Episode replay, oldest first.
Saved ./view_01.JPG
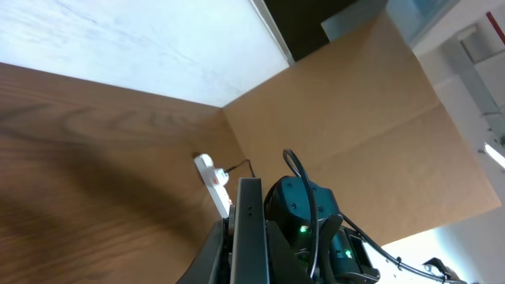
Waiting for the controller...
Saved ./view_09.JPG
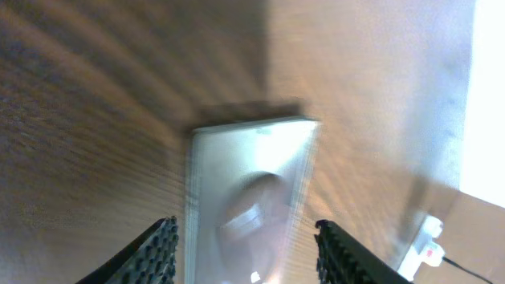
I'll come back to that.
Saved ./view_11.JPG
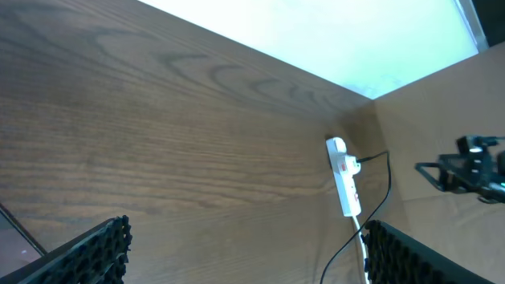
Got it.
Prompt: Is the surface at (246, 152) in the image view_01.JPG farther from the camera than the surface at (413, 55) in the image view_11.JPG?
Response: yes

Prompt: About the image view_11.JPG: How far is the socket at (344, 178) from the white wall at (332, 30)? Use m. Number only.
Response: 0.368

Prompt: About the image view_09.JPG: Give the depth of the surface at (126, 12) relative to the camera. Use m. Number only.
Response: 0.086

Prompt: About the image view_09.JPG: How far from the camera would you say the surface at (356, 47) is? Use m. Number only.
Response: 0.181

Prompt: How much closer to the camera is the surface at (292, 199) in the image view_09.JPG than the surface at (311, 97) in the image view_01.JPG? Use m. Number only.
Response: 0.889

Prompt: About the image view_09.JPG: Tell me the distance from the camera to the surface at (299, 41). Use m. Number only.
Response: 0.143

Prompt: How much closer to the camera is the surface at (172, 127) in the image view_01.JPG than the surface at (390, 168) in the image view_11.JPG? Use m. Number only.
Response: 0.243

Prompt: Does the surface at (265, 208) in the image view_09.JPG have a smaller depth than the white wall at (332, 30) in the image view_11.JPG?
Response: yes

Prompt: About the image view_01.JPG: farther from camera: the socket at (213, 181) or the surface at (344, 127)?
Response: surface at (344, 127)

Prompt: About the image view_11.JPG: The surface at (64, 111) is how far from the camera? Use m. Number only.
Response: 0.315

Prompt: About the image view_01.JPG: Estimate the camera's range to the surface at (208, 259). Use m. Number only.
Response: 0.067

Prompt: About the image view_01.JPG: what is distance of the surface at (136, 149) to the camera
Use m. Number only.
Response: 0.572

